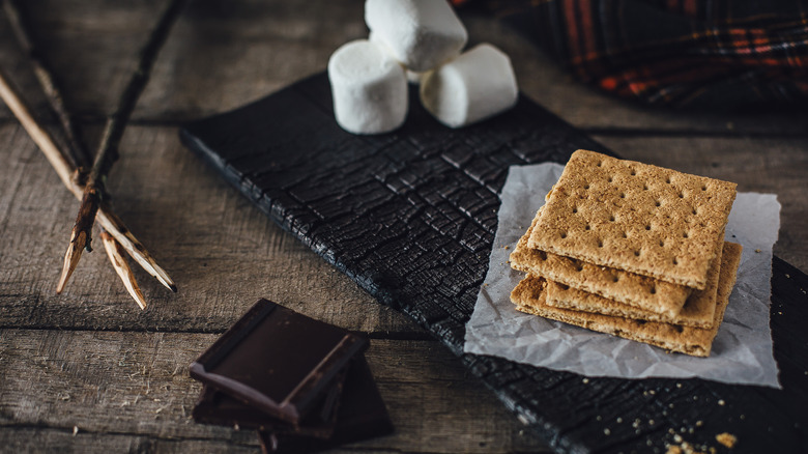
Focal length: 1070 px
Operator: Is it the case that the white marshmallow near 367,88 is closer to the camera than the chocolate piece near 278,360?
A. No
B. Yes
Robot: A
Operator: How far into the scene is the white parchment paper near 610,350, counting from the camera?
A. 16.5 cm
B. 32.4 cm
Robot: B
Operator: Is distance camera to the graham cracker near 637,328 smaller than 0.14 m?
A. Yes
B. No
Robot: B
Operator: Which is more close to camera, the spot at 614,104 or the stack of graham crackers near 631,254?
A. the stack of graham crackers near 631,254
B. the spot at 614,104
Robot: A
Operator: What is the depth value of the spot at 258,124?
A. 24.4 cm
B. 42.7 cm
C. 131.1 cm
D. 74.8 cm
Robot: B
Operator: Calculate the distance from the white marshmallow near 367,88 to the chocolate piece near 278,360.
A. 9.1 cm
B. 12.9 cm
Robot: B
